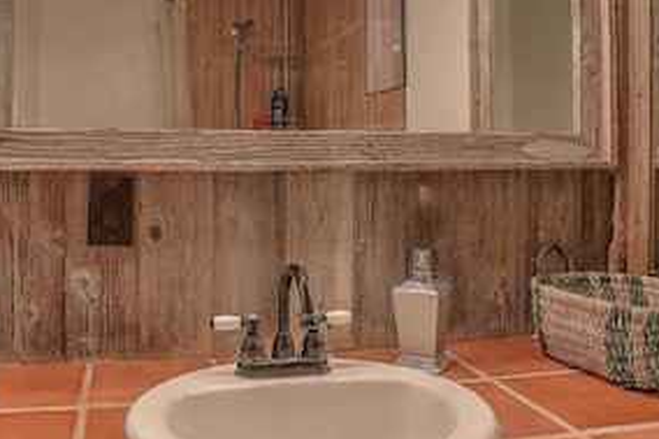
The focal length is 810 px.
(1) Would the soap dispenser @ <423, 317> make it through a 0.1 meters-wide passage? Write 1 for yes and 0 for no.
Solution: 1
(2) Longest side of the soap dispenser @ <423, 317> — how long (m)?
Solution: 0.175 meters
